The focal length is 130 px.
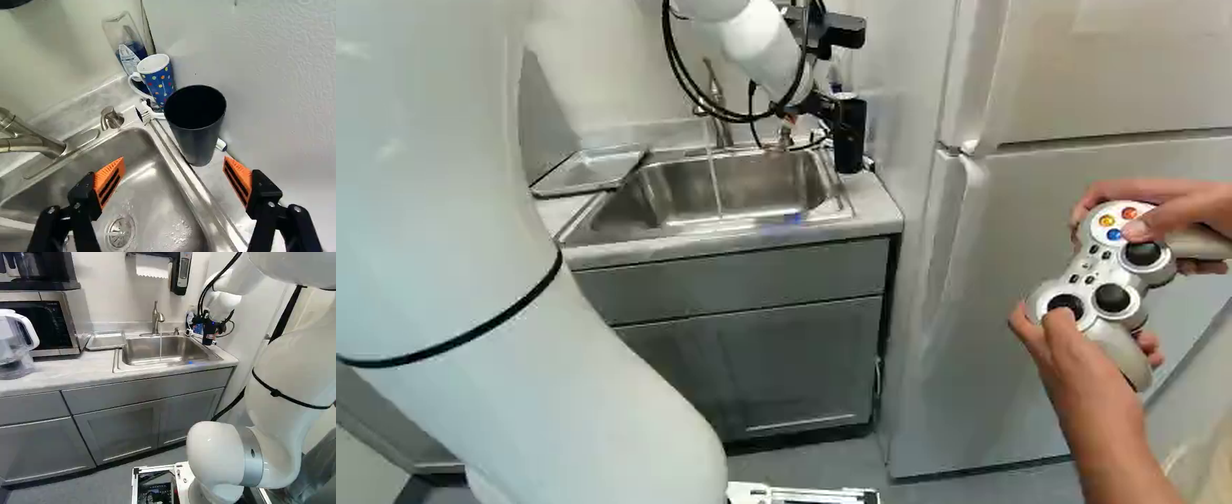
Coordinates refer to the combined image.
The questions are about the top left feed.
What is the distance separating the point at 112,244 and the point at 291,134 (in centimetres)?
58.8

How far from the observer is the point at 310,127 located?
12.1cm

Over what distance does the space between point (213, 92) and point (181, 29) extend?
5.47 inches

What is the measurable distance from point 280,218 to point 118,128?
0.42 metres

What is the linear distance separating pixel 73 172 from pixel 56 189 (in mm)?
86

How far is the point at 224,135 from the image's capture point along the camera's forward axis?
28.1 centimetres

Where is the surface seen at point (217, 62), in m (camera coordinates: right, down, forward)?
(0.068, -0.103, 0.188)

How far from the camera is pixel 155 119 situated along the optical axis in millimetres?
403

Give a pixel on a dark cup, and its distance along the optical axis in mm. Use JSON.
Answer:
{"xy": [199, 142], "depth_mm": 184}

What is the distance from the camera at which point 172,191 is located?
45.2 cm

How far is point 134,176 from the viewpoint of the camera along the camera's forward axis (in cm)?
51.8

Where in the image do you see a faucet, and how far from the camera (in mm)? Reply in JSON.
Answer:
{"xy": [34, 143], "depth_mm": 307}

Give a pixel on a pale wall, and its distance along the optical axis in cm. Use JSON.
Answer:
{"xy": [278, 105], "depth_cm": 13.9}

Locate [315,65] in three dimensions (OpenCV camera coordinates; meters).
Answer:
(0.113, -0.052, 0.095)

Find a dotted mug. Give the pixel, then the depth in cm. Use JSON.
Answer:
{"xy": [161, 84], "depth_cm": 33.3}

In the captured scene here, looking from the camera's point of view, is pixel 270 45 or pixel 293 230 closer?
pixel 293 230

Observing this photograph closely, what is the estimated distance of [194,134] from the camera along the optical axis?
163 millimetres

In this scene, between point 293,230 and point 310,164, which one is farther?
point 310,164

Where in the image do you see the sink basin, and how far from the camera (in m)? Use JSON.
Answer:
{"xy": [158, 210], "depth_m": 0.443}

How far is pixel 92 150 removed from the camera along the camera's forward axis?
1.295ft

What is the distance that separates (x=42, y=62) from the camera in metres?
0.32

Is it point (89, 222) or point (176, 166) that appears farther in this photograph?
point (176, 166)
